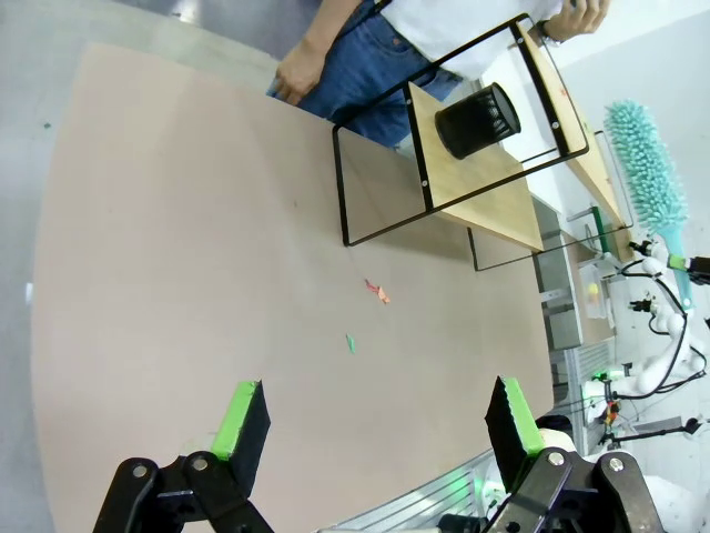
Q: What is the depth separation between the spot at pixel (159, 344) and the spot at pixel (584, 319), the farther of the two? Answer in a sentence.
A: My estimate is 148.7 centimeters.
Q: Less than 70 centimeters between the lens and the spot at pixel (105, 82)? Reply YES or NO.
A: YES
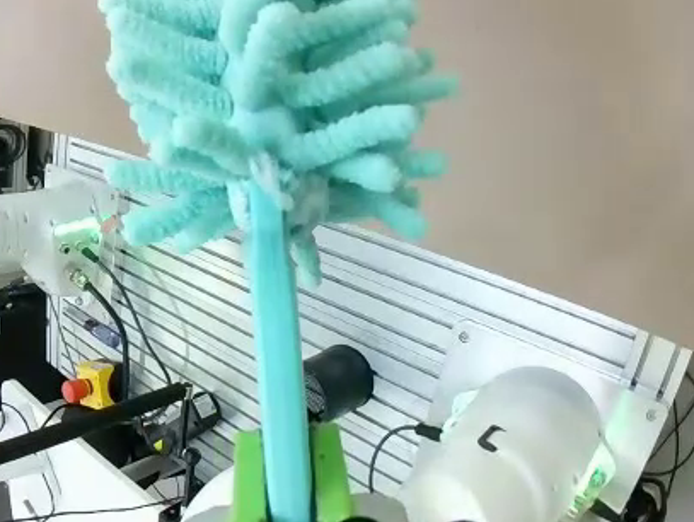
Q: What is the depth separation between the spot at pixel (273, 391) and the spot at pixel (55, 487), the farther of the two? Answer in a sentence.
A: My estimate is 87.5 centimeters.
Q: Less than 90 centimeters between the lens and the spot at pixel (520, 135)? Reply YES or NO.
A: YES
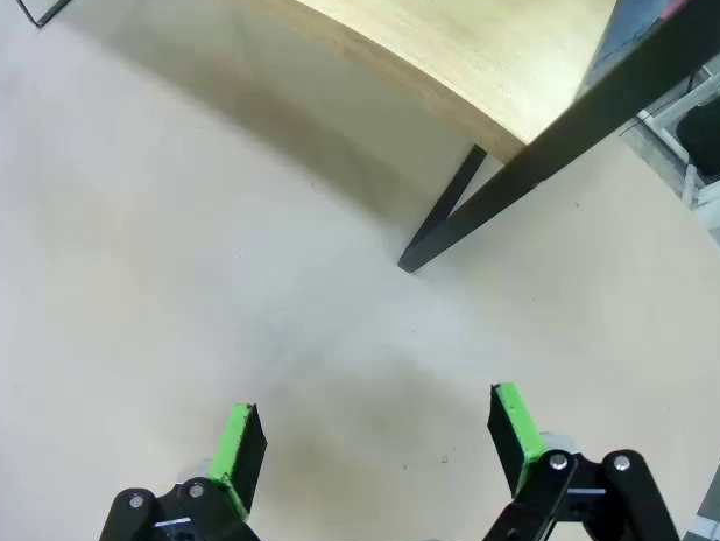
Q: What is the depth separation between the spot at pixel (140, 420) and the spot at pixel (379, 118), the farther of the two? Answer in a sentence.
A: My estimate is 5.6 centimeters.
Q: Less than 10 centimeters between the lens and the spot at pixel (317, 303)? Reply YES or NO.
A: NO
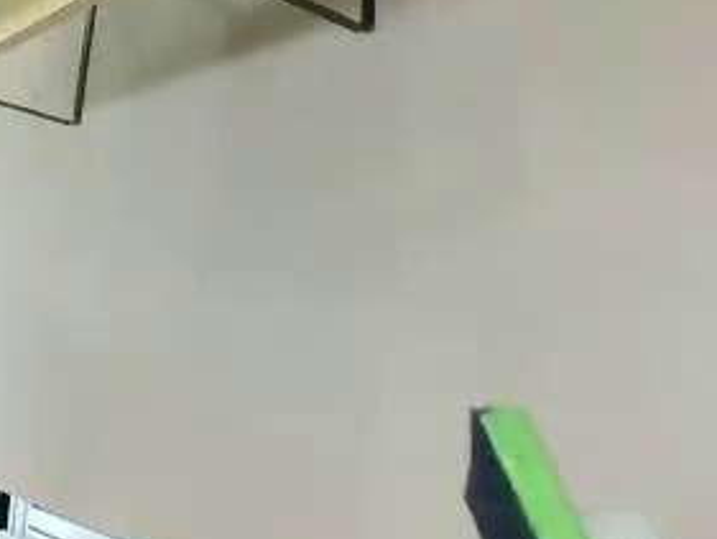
Q: What is the depth separation between the spot at pixel (320, 476) and the spot at pixel (174, 85), the farther of the two? Answer in a sentence.
A: My estimate is 18.1 centimeters.
Q: Less than 70 centimeters between the lens and the spot at pixel (702, 187)? Reply YES or NO.
A: YES
